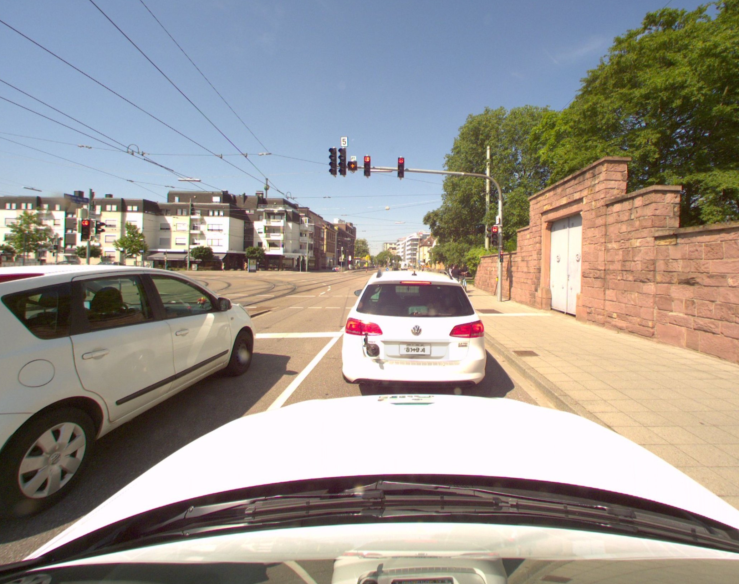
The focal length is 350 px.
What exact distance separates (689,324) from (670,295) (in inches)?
23.3

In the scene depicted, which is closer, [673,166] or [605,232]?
[605,232]

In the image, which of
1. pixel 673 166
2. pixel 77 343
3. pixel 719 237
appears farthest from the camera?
pixel 673 166

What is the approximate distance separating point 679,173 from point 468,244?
26184 millimetres

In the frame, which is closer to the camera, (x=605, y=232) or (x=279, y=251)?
(x=605, y=232)

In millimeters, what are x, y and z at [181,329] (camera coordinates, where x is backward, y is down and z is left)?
(-3754, 359, 1890)

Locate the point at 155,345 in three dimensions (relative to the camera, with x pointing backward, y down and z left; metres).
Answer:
(-3.40, 0.46, 1.93)

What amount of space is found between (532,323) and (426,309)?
18.2ft

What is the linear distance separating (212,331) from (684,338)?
7.14 m

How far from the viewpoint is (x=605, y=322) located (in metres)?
7.50

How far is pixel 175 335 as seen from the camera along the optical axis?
366 centimetres

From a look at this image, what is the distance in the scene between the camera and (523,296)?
1281cm

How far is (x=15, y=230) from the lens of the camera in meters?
56.8

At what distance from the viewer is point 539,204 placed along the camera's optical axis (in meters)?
11.1

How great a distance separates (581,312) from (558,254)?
258 centimetres

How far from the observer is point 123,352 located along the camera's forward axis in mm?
3045

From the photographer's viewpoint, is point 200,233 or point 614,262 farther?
point 200,233

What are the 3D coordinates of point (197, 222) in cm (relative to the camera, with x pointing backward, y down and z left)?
(-6758, -1324, 3198)

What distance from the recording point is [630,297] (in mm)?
6585

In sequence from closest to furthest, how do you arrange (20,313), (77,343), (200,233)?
(20,313) → (77,343) → (200,233)

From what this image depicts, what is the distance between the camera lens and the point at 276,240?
2858 inches

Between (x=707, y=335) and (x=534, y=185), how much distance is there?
18.9m

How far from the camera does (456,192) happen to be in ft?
73.2
